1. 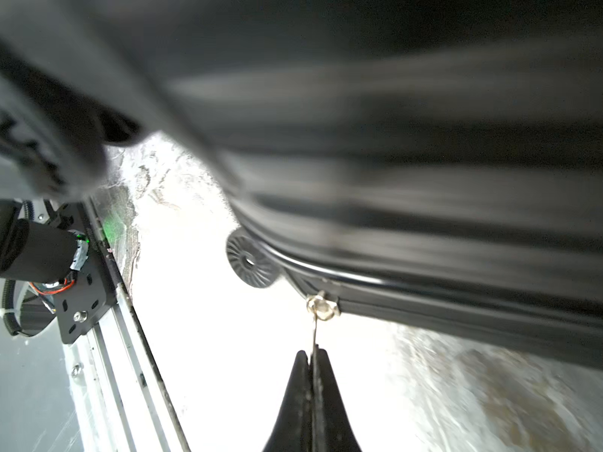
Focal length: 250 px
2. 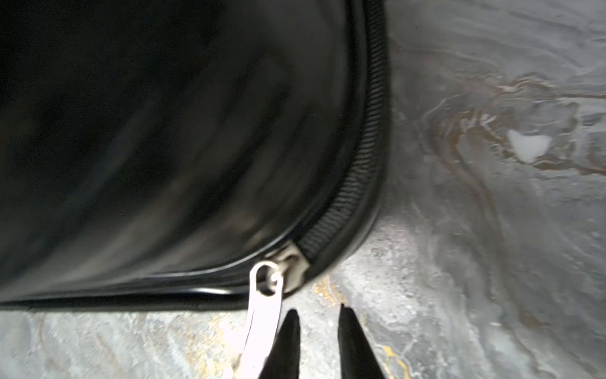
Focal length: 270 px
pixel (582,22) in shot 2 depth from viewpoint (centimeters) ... 14.6
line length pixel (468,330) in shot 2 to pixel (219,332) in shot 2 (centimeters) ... 16.9
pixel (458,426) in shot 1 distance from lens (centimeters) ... 15.7
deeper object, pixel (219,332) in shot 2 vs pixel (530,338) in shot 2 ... pixel (219,332) in shot 2
